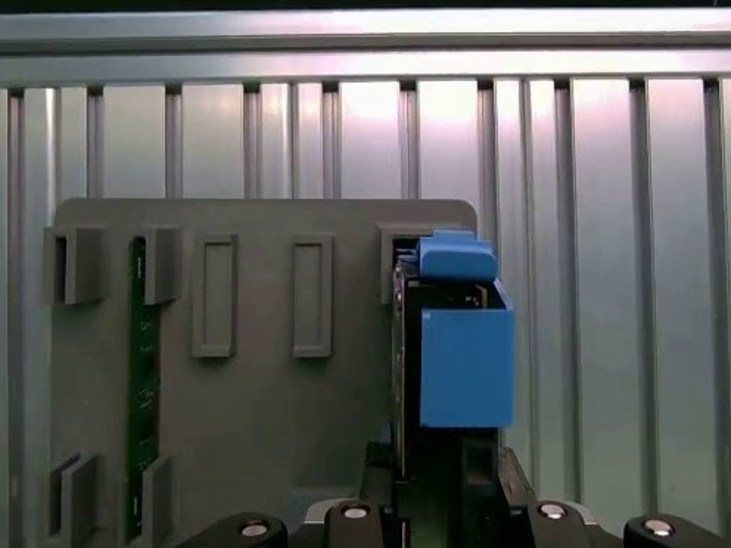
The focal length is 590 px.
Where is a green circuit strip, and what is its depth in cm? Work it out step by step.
Pixel: (143, 317)
Opposite edges: (140, 534), (145, 283)
Apparent size = sqrt((145 - 140)^2 + (534 - 283)^2) = 251 px
Real size: about 11.4 cm
Distance = focal length * real size / apparent size = 590 * 11.4 / 251 = 26.8 cm
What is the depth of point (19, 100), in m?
0.293
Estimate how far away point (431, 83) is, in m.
0.299
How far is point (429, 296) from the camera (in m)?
0.134
